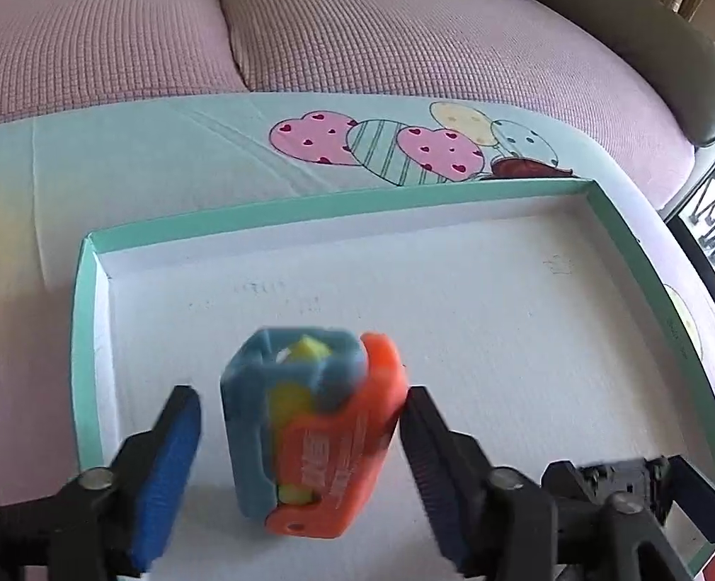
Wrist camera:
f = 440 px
<question>Say how far the orange-and-blue toy @ 317,429 is from point 136,156. Answer in a sentence.</question>
<answer>It comes to 7.9 in.</answer>
<question>Straight-line distance, point 275,101 to point 582,6? Tell me briefly.</question>
<answer>roughly 33.9 in</answer>
<question>Range to the orange-and-blue toy @ 317,429? Tell me briefly.</question>
<answer>Estimated at 3.9 in.</answer>
<question>How much depth separates point 118,123 from point 582,6? Answer in a sentence.</question>
<answer>The gap is 18.8 in.</answer>
<question>How much distance separates the camera from point 140,467? Answer in a sentence.</question>
<answer>I'd estimate 3.0 in.</answer>
<question>Under 6 in from the camera, point 275,101? Return a boolean.</question>
<answer>false</answer>
